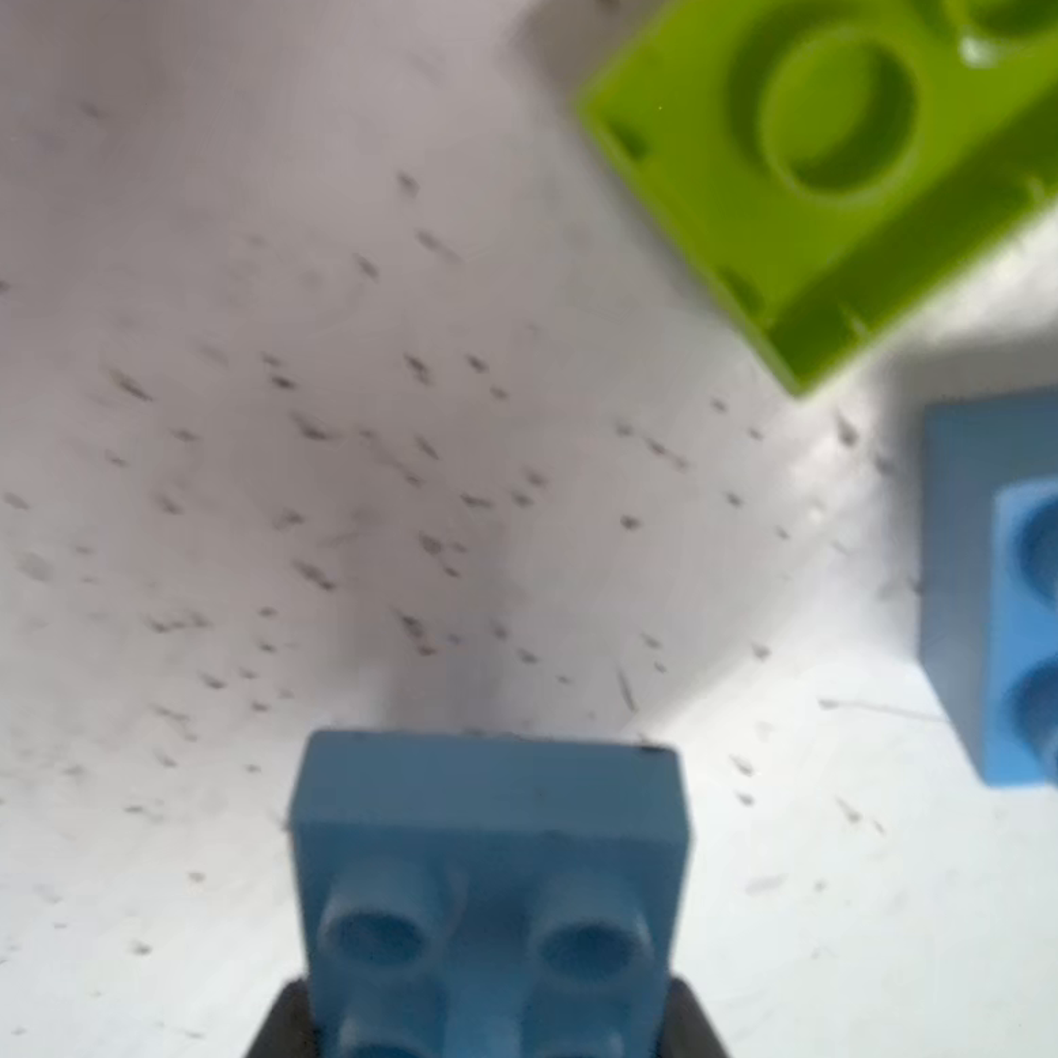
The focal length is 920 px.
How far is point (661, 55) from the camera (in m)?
0.073
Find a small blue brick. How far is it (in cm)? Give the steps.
Position in the image: (491, 940)
Endpoints: (312, 1003), (661, 1020)
Size in pixels = √((661 - 312)² + (1020 - 1003)²) = 349 px
Real size ≈ 3.1 cm
Distance from the camera = focal length × real size / size in pixels = 920 × 3.1 / 349 = 8.2 cm
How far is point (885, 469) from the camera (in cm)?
9.8
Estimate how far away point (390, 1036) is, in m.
0.080
